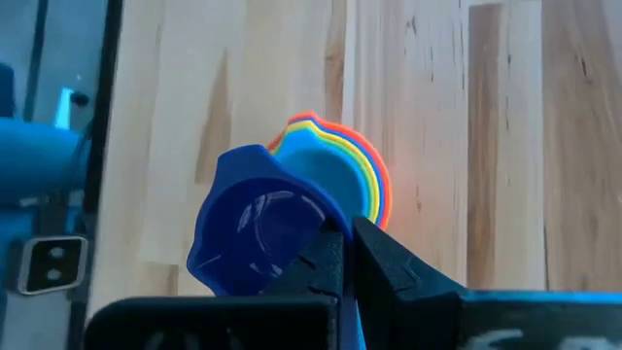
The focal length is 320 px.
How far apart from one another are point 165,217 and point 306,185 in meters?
0.214

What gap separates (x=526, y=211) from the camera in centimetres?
19.9

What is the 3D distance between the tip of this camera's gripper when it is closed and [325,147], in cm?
6.7

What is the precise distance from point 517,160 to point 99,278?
353 millimetres

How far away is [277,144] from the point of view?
0.603ft

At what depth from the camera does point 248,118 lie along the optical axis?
260mm

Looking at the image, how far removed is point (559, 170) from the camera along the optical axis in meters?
0.196

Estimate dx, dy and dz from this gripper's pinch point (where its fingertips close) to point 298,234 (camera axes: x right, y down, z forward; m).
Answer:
(-0.017, 0.002, 0.004)

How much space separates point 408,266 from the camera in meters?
0.070

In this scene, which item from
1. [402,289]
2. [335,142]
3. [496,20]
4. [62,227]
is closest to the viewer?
[402,289]

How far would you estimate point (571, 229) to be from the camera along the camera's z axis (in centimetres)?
19.1

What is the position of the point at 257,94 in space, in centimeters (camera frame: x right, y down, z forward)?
(-4.9, -6.7, 26.0)

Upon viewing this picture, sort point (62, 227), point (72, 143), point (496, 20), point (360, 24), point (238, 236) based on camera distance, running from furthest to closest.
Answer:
point (72, 143) > point (62, 227) > point (360, 24) > point (496, 20) > point (238, 236)

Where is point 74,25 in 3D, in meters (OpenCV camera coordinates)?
(-0.256, -0.159, 0.330)

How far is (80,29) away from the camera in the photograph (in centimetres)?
32.6

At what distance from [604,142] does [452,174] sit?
0.293ft

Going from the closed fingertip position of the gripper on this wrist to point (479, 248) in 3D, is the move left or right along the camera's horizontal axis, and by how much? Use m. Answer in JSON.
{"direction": "right", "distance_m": 0.095}

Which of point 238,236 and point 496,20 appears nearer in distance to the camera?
point 238,236

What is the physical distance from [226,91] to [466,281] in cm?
23.3

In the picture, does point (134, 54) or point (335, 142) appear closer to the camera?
point (335, 142)

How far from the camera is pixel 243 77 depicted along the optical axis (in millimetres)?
266

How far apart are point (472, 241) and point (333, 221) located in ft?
0.483

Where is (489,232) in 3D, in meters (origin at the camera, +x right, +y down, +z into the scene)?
(0.112, 0.037, 0.203)

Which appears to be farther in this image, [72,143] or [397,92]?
[72,143]

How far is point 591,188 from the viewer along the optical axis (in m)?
0.191

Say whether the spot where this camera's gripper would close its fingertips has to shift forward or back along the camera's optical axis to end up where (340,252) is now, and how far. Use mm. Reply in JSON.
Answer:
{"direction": "back", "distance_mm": 32}

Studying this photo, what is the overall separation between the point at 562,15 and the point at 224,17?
256 millimetres
